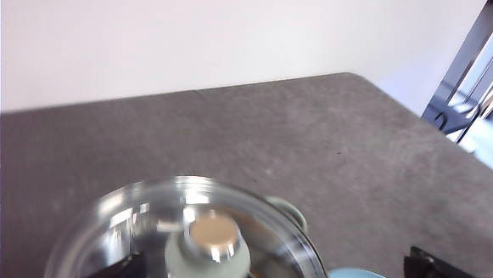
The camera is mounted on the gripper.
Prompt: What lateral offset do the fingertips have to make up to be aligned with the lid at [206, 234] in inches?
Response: left by 2.3 in

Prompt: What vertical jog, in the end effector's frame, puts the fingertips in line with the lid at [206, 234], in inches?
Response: down by 3.0 in

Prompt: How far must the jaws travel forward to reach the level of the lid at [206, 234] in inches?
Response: approximately 6.5 in

